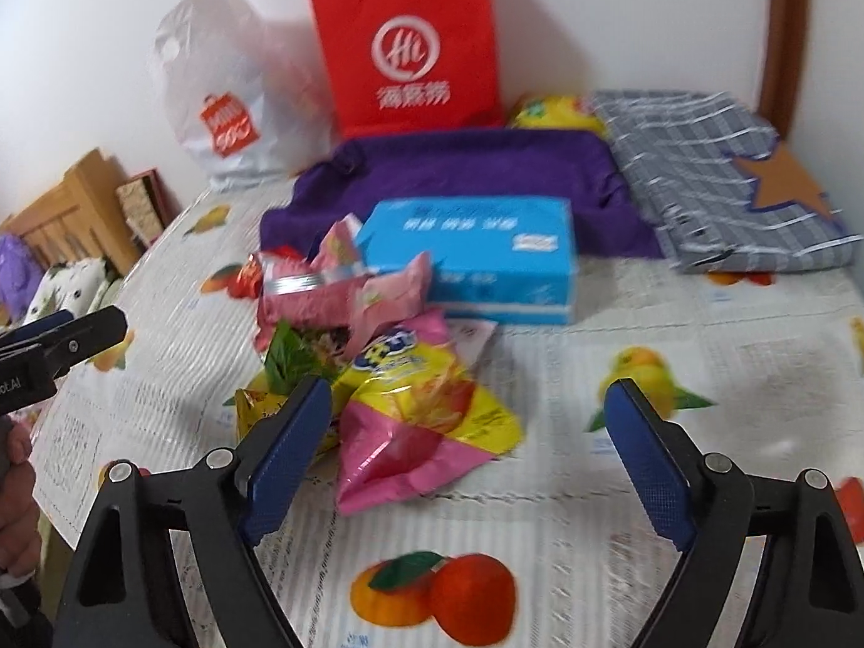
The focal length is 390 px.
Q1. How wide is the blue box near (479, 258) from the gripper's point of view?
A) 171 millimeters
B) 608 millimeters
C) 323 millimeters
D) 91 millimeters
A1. D

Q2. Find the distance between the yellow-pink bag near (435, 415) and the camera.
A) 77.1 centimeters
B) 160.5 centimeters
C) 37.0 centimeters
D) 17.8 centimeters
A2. D

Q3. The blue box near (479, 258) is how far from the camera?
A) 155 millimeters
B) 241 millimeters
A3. B

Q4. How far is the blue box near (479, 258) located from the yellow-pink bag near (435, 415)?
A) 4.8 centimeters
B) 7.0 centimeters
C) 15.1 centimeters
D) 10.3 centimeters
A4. D

